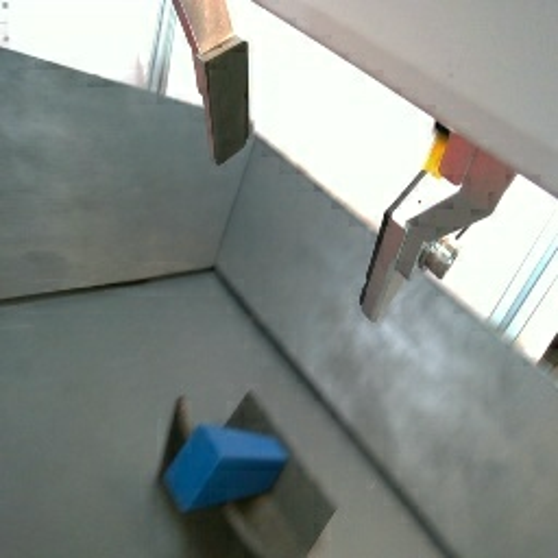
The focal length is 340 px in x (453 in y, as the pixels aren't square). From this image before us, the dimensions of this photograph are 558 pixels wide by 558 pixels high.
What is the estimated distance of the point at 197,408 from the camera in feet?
1.20

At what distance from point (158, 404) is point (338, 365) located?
236 millimetres

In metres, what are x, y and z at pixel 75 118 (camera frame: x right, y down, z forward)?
(-0.243, -0.150, 0.415)

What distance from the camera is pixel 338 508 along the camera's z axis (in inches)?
13.91

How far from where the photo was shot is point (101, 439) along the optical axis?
0.30 metres

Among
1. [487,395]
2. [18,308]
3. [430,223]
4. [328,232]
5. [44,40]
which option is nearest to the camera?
[430,223]

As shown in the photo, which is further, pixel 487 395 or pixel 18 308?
pixel 487 395

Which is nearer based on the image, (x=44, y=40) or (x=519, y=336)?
(x=519, y=336)

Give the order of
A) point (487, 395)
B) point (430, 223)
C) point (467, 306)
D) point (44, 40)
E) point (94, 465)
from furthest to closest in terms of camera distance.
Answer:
point (44, 40) → point (467, 306) → point (487, 395) → point (94, 465) → point (430, 223)

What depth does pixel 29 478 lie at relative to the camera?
0.849 feet

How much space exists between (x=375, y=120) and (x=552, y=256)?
30.5 cm

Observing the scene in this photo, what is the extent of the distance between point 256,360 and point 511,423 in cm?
31.2

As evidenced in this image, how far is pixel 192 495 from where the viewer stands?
19.1cm

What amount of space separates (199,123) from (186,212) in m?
0.12

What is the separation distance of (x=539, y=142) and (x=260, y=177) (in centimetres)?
56.9

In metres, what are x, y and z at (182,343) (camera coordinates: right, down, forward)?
(-0.113, 0.058, 0.425)

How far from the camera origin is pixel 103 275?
0.43 m

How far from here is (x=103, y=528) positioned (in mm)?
256

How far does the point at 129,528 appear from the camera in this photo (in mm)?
263

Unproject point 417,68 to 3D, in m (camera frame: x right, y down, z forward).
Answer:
(0.029, -0.032, 0.068)

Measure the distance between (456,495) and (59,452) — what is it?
405 millimetres

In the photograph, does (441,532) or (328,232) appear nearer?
(441,532)

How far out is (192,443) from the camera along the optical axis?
198 mm
